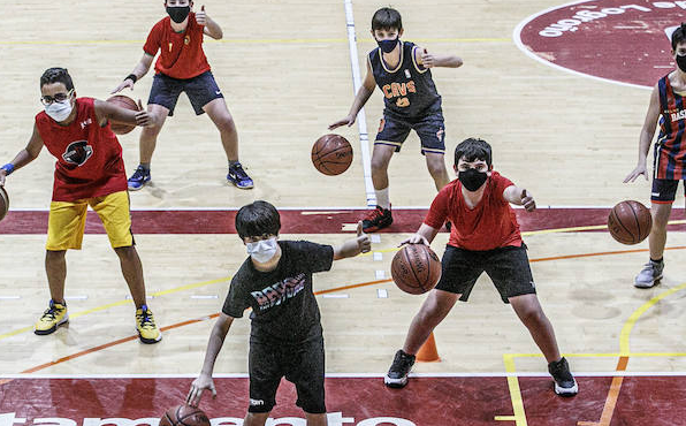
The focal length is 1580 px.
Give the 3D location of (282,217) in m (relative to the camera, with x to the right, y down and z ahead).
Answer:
(-0.53, 0.04, 13.77)

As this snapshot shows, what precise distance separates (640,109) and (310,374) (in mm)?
7828

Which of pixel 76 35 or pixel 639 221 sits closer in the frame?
pixel 639 221

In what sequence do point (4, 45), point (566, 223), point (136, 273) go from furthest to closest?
point (4, 45), point (566, 223), point (136, 273)

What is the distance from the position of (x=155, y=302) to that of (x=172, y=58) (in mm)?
2606

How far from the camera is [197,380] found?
8636 mm

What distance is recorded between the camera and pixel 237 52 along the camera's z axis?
17545mm

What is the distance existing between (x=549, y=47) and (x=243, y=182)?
16.5 ft

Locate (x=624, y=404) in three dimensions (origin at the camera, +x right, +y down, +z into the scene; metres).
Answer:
(1.92, 1.31, 10.86)

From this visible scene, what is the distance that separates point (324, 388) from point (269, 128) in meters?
6.51

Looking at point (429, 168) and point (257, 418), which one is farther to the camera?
point (429, 168)

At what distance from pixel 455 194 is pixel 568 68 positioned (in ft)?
23.1

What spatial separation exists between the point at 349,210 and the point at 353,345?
246 centimetres

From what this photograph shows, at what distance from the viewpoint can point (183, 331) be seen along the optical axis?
11.8m

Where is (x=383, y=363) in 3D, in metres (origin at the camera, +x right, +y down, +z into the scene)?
(0.29, 1.09, 11.43)

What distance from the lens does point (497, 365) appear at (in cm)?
1144

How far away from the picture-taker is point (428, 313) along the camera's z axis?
10855mm

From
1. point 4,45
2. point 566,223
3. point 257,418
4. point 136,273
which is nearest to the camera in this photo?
point 257,418

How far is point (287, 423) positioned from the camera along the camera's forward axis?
10543 millimetres

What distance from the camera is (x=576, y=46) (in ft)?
58.5

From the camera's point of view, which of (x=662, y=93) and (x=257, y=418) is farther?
(x=662, y=93)

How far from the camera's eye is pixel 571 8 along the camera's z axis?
1907cm

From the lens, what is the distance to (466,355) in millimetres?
11600
